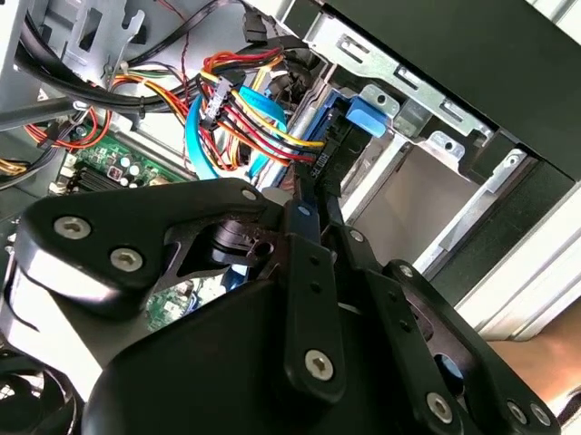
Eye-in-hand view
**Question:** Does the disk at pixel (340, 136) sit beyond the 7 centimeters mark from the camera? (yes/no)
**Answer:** Yes.

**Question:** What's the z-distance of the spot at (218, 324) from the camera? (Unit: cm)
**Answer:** Around 7.1 centimeters.

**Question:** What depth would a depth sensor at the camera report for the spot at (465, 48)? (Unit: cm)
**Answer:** Somewhere near 12.9 centimeters.

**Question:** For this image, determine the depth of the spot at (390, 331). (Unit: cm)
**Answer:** Depth: 8.1 centimeters.

